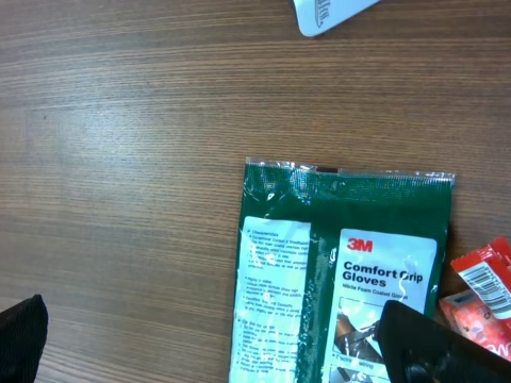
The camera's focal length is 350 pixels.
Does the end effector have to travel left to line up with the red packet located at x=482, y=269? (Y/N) N
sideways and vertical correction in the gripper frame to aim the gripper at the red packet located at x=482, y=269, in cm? 15.9 right / 5.5 down
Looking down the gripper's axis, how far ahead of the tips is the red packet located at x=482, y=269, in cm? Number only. 9.4
